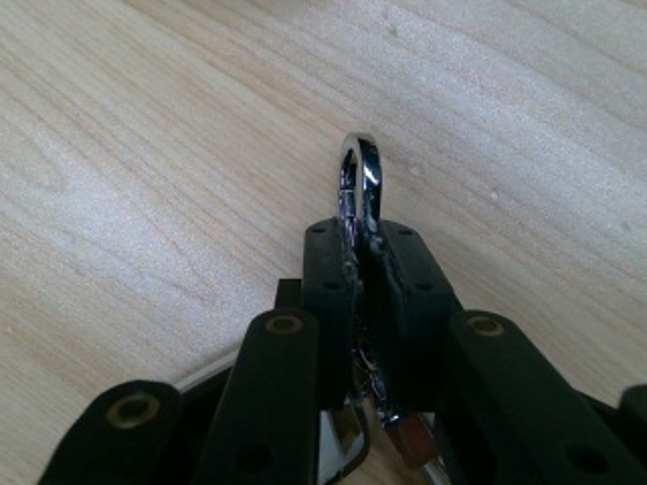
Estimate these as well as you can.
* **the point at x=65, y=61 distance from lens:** 4.4 in
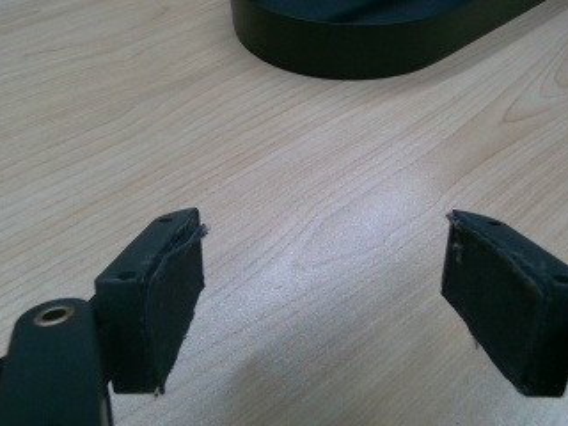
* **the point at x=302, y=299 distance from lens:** 5.3 in
